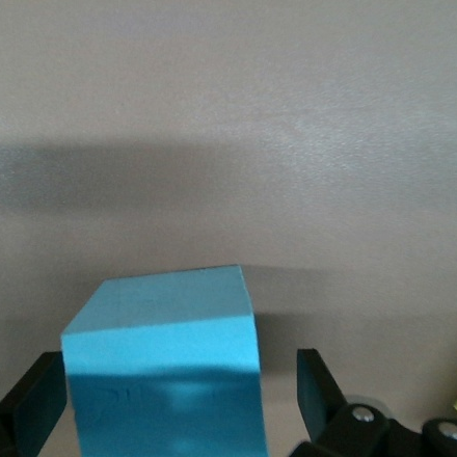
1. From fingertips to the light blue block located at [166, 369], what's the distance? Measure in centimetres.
4.5
